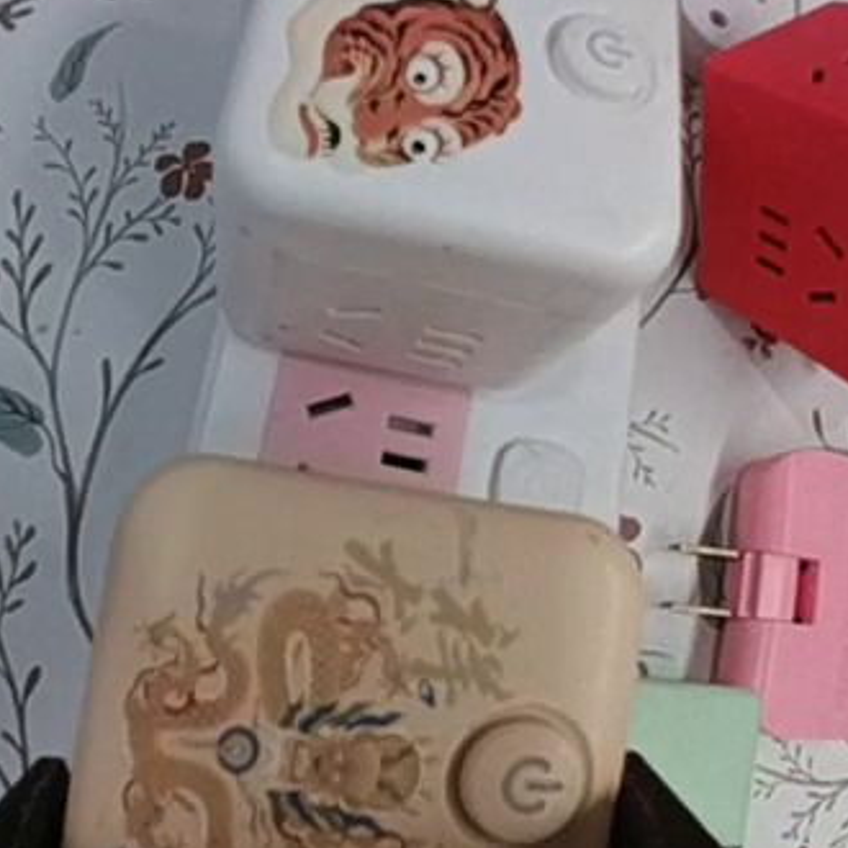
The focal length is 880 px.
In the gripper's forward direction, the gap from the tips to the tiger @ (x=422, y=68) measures 4.0 cm.
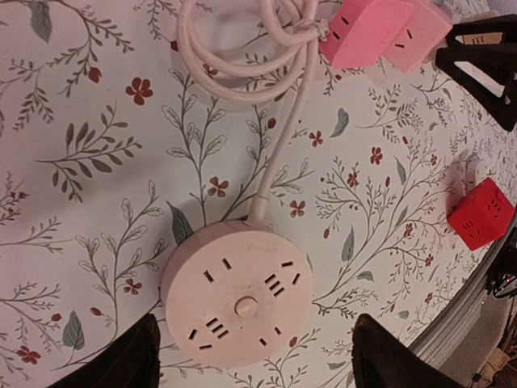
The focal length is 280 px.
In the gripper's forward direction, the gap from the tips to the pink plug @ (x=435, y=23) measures 11.2 cm.
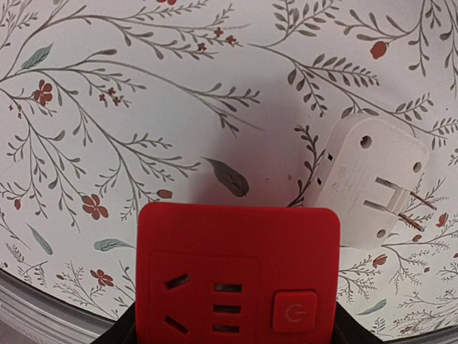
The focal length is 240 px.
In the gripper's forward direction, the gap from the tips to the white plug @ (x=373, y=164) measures 2.7 cm.
